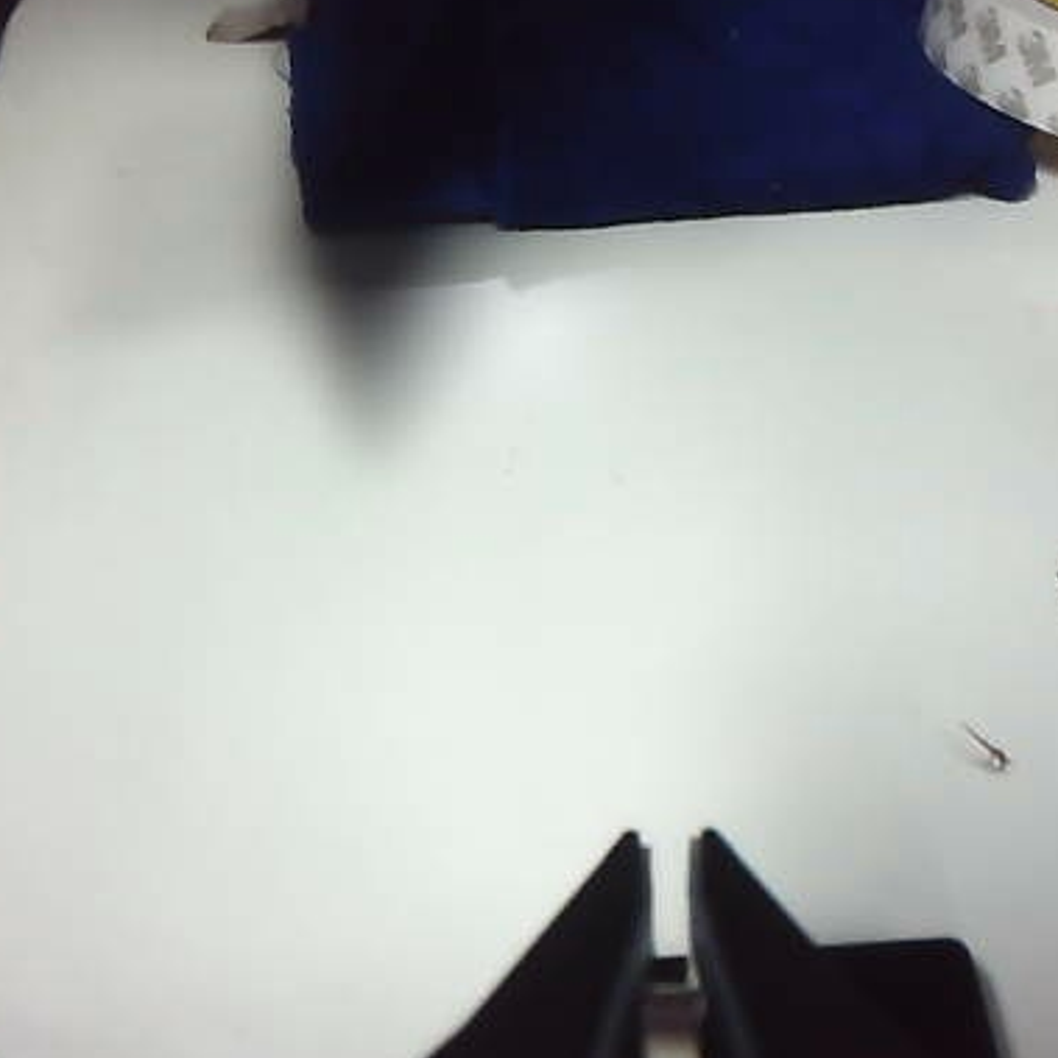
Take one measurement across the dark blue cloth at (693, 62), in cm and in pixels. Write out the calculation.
Actual span ~ 19.2 cm
Edge pixels: (295, 89), (919, 47)
Apparent span = sqrt((919 - 295)**2 + (89 - 47)**2) = 625 px
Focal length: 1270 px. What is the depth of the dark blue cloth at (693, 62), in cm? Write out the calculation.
Distance = focal length * actual span / apparent span = 1270 * 19.2 / 625 = 39.0 cm
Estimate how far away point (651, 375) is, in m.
0.295
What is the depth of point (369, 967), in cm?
19.7
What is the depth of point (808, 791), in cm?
21.5
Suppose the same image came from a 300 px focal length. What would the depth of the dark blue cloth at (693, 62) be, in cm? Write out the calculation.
Distance = focal length * actual span / apparent span = 300 * 19.2 / 625 = 9.2 cm
